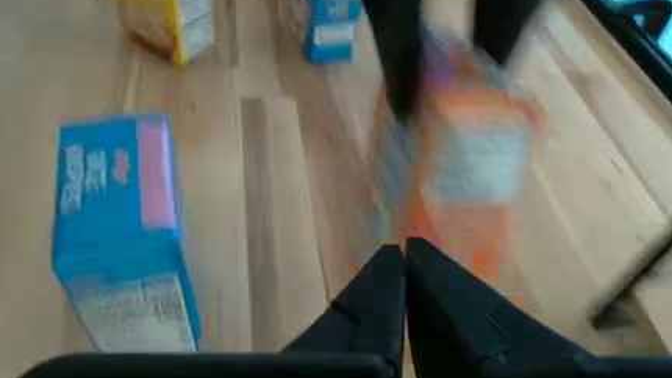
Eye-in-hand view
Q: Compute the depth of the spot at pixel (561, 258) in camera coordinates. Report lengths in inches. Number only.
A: 13.4
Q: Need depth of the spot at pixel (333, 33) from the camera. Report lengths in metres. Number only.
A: 0.433
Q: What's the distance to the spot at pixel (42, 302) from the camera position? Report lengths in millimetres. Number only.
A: 287
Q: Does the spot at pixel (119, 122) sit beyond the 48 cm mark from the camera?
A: no
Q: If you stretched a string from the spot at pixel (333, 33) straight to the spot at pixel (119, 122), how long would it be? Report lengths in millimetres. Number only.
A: 261
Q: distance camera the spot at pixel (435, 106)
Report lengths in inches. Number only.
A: 7.0
